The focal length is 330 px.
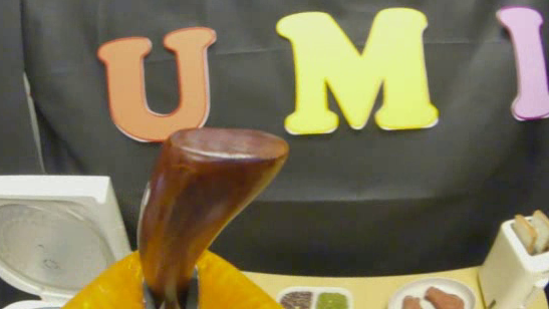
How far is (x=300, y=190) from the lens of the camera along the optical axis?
2.412 ft

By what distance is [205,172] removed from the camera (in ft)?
0.25

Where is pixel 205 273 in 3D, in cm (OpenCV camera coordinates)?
(-2.4, 5.4, 11.9)

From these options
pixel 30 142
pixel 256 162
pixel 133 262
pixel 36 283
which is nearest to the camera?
pixel 256 162

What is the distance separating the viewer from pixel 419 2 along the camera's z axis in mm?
624

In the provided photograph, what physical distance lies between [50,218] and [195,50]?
1.740ft

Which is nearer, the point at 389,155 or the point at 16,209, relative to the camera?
the point at 16,209

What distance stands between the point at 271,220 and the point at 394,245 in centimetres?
32.4

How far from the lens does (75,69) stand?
0.71m

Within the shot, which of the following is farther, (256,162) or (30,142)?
(30,142)

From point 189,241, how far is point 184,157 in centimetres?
3.2

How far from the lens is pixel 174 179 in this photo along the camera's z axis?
7.7 centimetres

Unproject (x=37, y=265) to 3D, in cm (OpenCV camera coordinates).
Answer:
(-30.7, 19.0, 33.0)

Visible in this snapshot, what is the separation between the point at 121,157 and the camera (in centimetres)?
75.3

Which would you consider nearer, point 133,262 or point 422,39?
point 133,262

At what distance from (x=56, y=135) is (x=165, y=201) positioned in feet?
2.98

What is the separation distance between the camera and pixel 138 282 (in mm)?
105

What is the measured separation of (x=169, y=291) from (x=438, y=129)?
71.7cm

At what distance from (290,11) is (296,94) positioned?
8.47 inches

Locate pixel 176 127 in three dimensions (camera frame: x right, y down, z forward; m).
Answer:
(-0.230, -0.070, 0.723)

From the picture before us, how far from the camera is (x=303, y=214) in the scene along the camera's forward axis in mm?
742

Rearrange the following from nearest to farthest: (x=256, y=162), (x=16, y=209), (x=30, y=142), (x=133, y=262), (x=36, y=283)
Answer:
(x=256, y=162), (x=133, y=262), (x=16, y=209), (x=36, y=283), (x=30, y=142)

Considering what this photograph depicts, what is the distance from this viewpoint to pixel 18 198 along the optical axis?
0.27m
